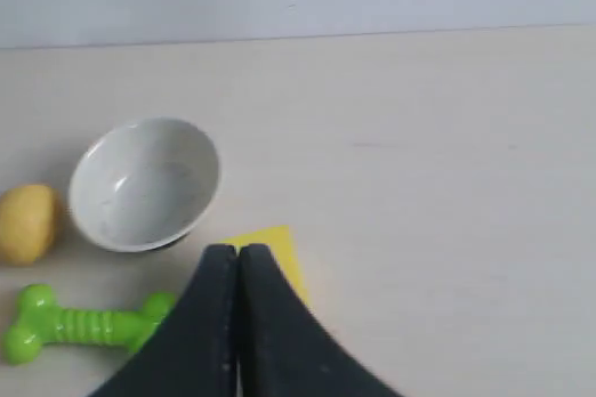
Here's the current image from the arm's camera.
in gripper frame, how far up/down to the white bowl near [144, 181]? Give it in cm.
Down by 15 cm.

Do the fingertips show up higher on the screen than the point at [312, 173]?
No.

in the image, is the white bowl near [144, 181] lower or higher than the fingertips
Higher.

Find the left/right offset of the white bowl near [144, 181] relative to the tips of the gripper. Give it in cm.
Left by 8 cm.

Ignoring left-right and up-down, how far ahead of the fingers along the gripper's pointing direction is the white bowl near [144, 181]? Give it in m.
0.37 m.

